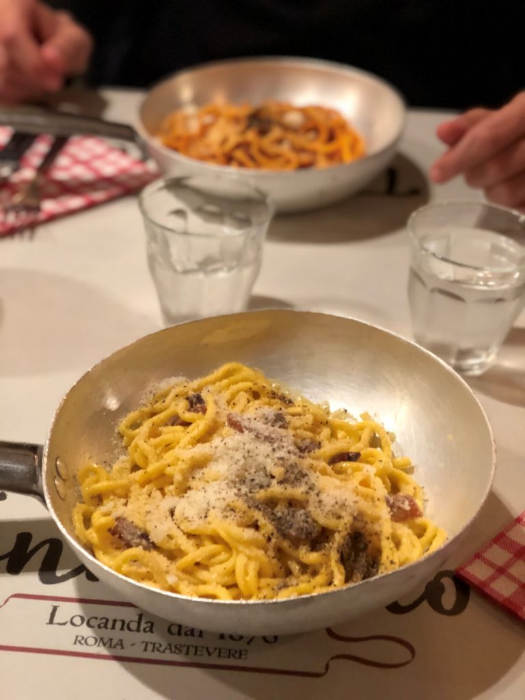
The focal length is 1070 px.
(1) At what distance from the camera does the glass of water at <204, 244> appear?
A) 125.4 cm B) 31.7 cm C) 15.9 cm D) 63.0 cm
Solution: D) 63.0 cm
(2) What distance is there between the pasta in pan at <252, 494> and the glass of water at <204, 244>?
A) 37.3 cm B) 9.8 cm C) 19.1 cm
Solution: C) 19.1 cm
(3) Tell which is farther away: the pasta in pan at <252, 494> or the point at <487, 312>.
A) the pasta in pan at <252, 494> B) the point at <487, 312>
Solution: B) the point at <487, 312>
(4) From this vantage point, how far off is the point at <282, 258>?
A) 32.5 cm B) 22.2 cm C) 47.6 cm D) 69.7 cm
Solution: D) 69.7 cm
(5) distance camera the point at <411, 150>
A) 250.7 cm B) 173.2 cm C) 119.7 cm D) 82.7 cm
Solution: D) 82.7 cm
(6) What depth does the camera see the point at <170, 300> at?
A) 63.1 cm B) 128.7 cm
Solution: A) 63.1 cm
